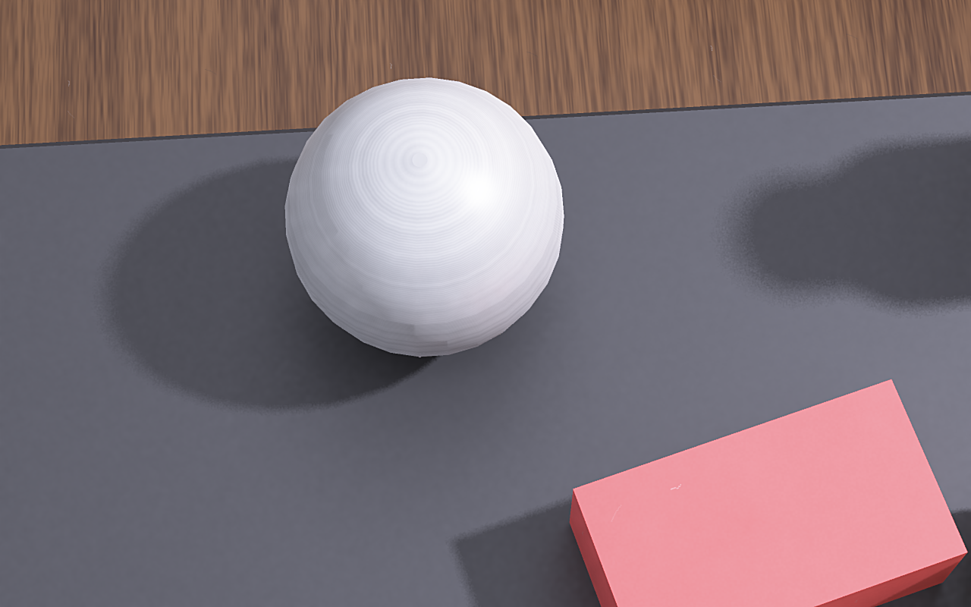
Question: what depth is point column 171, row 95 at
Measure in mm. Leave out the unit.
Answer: 1510

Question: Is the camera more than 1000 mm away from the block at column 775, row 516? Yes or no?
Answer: No.

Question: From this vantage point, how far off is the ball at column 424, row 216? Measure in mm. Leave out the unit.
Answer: 492

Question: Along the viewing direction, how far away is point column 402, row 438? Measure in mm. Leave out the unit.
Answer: 541

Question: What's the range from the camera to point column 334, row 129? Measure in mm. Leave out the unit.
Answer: 508

